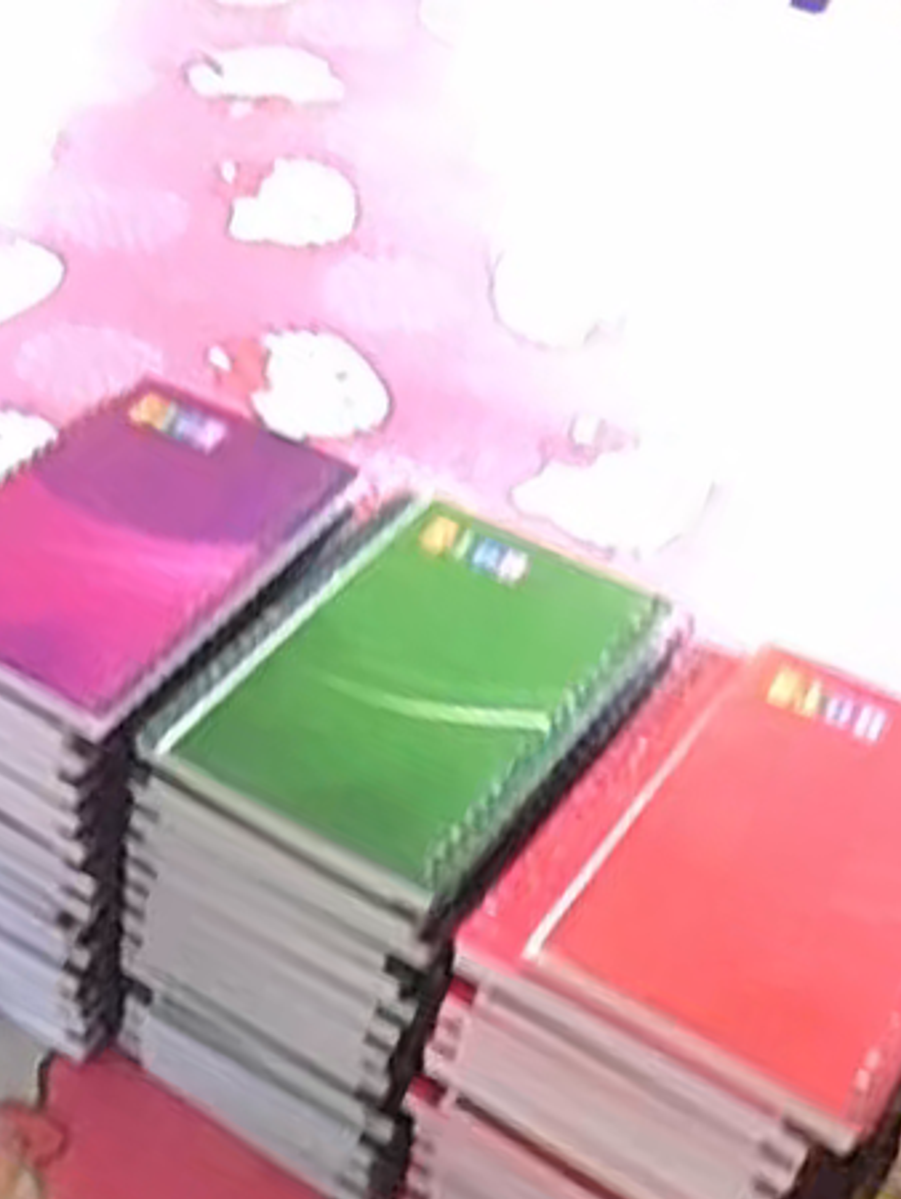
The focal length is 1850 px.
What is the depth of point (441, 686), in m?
0.485
